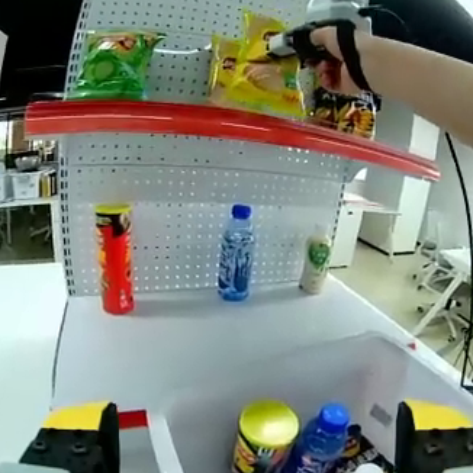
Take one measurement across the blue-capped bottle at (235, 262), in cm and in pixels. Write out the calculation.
Physical span ≈ 20.5 cm
Edge pixels: (231, 299), (242, 205)
Apparent span = √((242 − 231)² + (299 − 205)²) = 95 px
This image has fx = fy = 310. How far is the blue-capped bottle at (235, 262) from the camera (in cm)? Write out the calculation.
Depth = focal length × physical span / apparent span = 310 × 20.5 / 95 = 66.9 cm
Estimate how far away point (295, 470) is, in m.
0.370
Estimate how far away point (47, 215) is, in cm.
350.4
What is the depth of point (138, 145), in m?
0.562
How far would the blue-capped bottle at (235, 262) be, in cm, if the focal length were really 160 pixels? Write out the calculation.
Depth = focal length × physical span / apparent span = 160 × 20.5 / 95 = 34.5 cm
